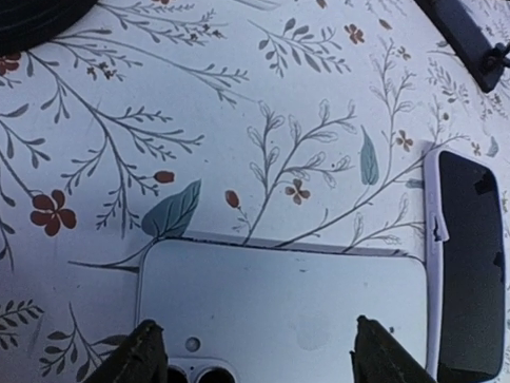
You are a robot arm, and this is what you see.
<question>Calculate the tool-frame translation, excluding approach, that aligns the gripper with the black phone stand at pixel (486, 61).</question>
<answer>Right 8.2 in / up 1.8 in</answer>
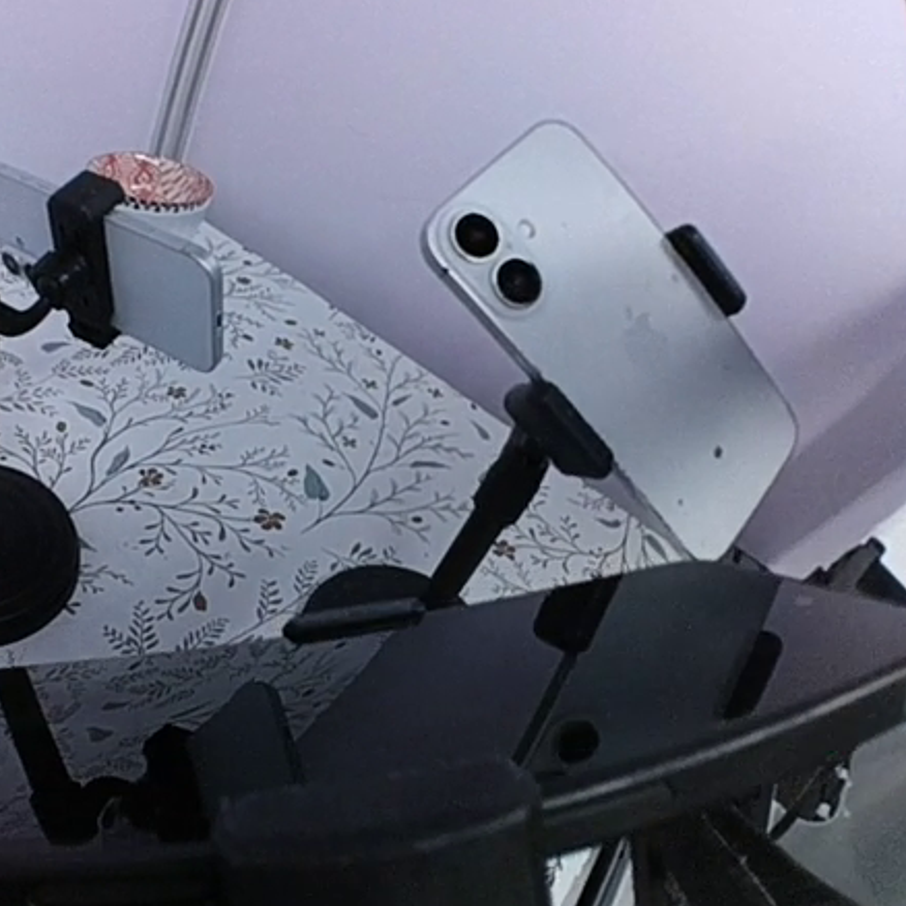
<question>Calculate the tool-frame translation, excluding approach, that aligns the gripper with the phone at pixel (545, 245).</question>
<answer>Right 1.8 in / up 2.1 in</answer>
